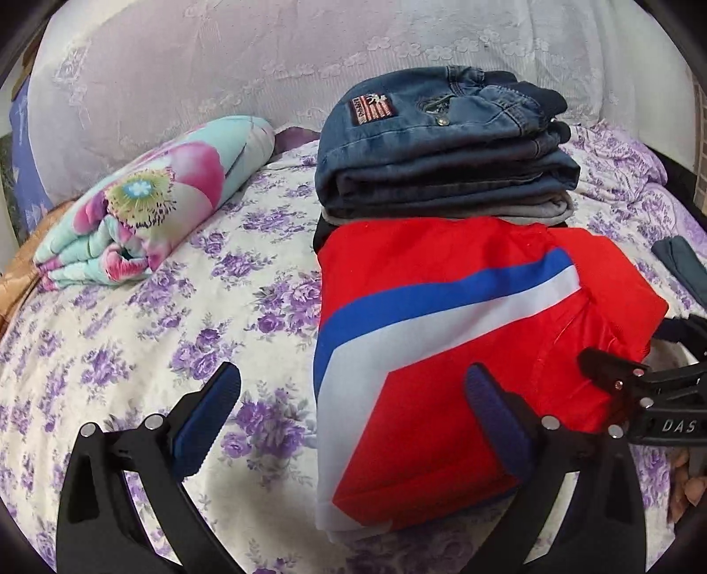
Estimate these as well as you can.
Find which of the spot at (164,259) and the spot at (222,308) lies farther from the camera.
the spot at (164,259)
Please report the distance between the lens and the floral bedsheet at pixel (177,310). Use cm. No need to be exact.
20 centimeters
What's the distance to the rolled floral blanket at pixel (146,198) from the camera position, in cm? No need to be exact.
21 centimeters
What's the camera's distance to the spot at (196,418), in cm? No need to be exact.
7 centimeters
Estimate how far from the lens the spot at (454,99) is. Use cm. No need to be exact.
18 centimeters
